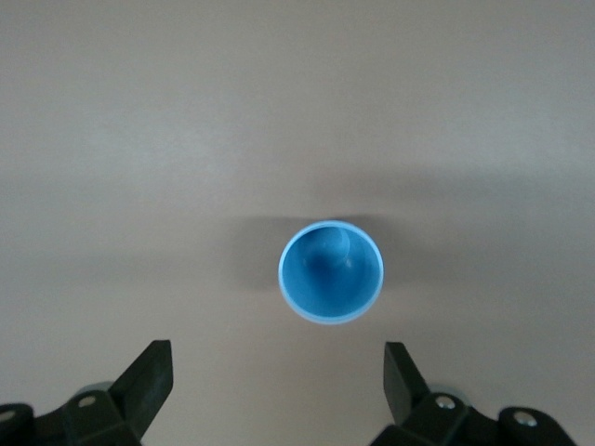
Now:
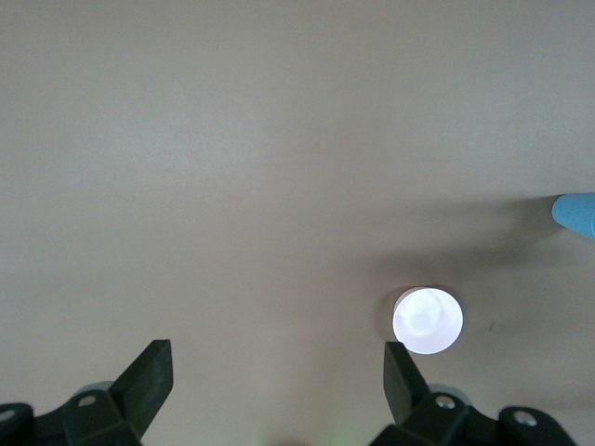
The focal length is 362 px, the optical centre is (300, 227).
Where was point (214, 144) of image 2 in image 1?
[147, 208]
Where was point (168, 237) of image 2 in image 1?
[72, 347]
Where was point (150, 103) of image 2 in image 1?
[41, 136]
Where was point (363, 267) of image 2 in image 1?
[375, 404]
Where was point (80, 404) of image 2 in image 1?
on the gripper
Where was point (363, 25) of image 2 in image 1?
[403, 29]
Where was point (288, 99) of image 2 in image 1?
[271, 144]
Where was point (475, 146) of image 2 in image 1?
[564, 234]
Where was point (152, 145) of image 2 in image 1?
[46, 204]
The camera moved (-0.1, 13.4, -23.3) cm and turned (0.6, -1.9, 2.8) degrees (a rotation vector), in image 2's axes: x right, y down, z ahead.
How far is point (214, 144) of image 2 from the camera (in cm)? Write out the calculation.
Match in image 1: (147, 208)
Lens distortion: small
Corrected for the turn = (147, 208) rotated by (-0.6, 1.9, -2.8) degrees = (160, 219)
Disparity in y = 219 - 144 = 75 px
Pixels from centre = 219 - 227 = -8 px
Depth = (focal length × move down - pixels from centre × move ahead) / disparity = (362 × 13.4 - (-8) × (-23.3)) / 75 = (4850.8 - 186.4) / 75 = 4664.4 / 75 = 62.2 cm
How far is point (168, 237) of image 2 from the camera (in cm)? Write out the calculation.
Match in image 1: (72, 347)
Lens distortion: small
Corrected for the turn = (72, 347) rotated by (-0.6, 1.9, -2.8) degrees = (94, 359)
Disparity in y = 359 - 237 = 122 px
Pixels from centre = 359 - 227 = 132 px
Depth = (focal length × move down - pixels from centre × move ahead) / disparity = (362 × 13.4 - 132 × (-23.3)) / 122 = (4850.8 - (-3075.6)) / 122 = 7926.4 / 122 = 65.0 cm
